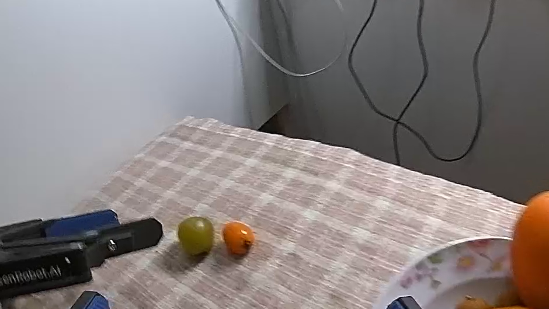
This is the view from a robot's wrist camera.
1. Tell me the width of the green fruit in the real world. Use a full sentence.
The estimated width of the green fruit is 3.0 cm.
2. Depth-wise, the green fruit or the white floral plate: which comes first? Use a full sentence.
Between the green fruit and the white floral plate, the lens is nearest to the white floral plate.
